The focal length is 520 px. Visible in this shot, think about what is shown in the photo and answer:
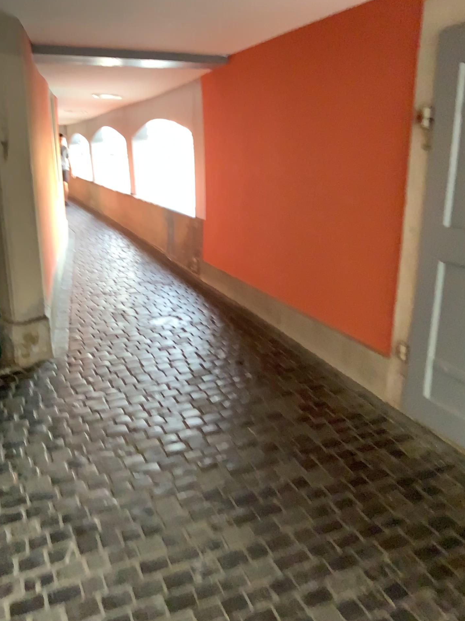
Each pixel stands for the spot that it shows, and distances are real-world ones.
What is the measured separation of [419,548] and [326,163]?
2.23 m

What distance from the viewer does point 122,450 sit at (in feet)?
8.20

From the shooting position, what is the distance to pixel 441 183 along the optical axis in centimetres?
237

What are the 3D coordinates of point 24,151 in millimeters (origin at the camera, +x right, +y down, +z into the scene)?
(-1269, -970, 3181)

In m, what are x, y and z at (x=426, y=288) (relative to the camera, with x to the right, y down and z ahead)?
(0.95, -0.11, 2.55)

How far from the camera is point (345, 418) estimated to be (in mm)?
2805

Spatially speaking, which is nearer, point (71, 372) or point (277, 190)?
point (71, 372)

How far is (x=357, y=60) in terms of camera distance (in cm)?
286

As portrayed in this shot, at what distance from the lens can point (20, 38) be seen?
323cm

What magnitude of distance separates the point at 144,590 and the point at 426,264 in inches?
73.4

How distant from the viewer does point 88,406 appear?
9.55 feet

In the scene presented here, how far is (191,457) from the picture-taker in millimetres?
2454

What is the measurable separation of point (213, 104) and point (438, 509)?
3777mm

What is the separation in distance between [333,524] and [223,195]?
336 cm

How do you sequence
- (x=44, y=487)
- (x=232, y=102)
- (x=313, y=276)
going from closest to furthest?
(x=44, y=487) < (x=313, y=276) < (x=232, y=102)

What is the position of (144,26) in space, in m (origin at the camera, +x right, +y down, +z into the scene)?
(-0.53, -1.71, 3.13)

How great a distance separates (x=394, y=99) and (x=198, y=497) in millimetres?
2137

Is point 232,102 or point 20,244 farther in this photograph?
point 232,102

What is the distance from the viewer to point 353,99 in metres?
2.93

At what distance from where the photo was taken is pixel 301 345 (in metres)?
3.73

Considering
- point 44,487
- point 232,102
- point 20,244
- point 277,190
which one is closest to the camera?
point 44,487

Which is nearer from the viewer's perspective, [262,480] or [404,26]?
[262,480]

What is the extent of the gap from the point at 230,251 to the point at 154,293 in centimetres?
84
